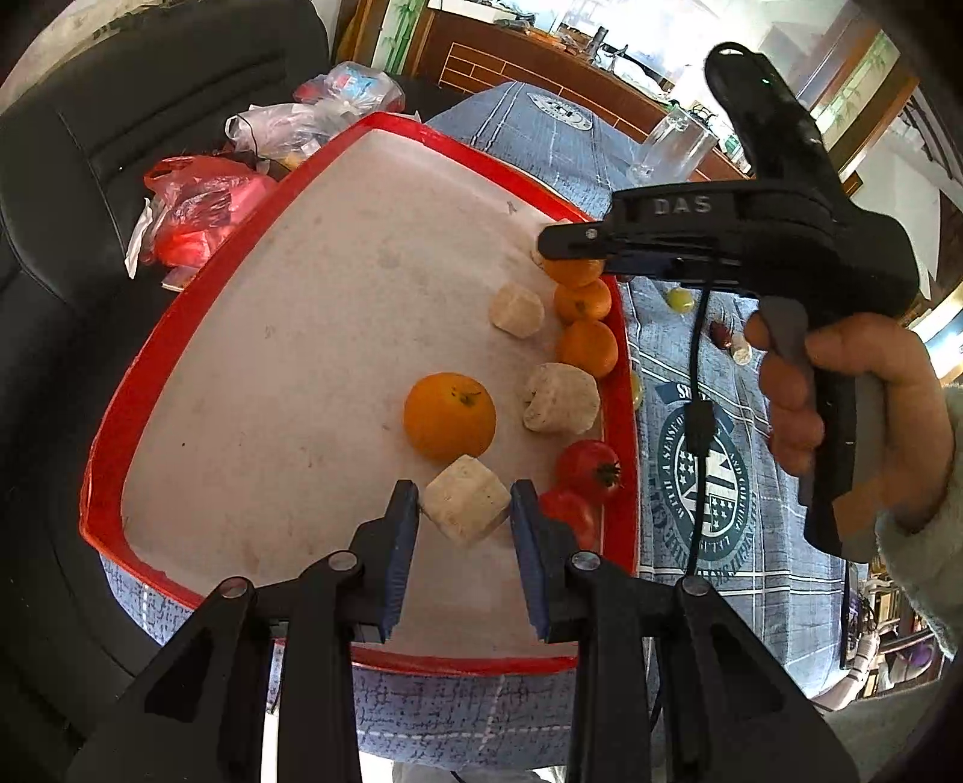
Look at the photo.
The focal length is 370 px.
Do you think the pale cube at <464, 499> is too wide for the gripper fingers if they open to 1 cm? Yes.
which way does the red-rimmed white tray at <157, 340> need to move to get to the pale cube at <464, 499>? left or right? Right.
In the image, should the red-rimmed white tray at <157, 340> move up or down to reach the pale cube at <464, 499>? Down.
